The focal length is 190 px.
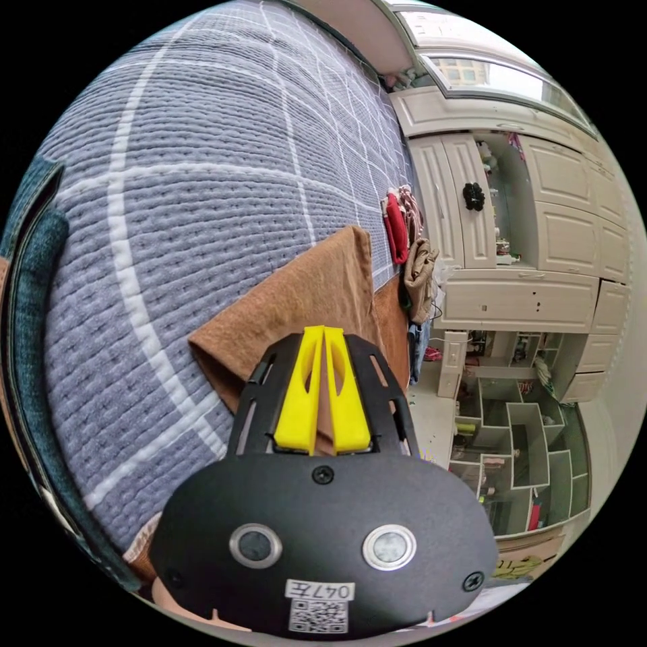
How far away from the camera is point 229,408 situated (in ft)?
0.699

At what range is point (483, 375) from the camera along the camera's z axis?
2913 millimetres

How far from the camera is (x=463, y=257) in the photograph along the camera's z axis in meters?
1.809

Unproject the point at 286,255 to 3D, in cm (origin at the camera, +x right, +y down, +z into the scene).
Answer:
(-6.5, -12.4, 30.1)

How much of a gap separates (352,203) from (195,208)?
0.516 metres

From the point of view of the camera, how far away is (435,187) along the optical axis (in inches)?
62.35

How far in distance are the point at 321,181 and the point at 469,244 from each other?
7.304ft

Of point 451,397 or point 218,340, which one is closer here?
point 218,340

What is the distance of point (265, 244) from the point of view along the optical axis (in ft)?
0.856

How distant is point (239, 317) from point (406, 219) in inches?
41.27

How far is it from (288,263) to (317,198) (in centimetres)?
19.9

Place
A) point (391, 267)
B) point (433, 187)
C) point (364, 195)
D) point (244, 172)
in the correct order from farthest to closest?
point (433, 187), point (391, 267), point (364, 195), point (244, 172)

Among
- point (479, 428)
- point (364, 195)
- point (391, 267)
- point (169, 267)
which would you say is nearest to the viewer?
point (169, 267)

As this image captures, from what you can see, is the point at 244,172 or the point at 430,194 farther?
the point at 430,194

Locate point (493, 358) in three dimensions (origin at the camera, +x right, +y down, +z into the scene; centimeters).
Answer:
(339.5, 58.4, 291.4)

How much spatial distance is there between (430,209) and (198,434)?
2.574 metres

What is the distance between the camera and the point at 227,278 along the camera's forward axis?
0.215 meters

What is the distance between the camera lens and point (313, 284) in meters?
0.312

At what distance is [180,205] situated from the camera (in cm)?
14.8

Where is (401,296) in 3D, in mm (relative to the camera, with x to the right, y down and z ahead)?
(463, -198, 1099)

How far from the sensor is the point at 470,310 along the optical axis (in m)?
2.023

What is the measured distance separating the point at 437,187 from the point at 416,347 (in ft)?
6.008

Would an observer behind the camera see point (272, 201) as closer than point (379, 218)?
Yes
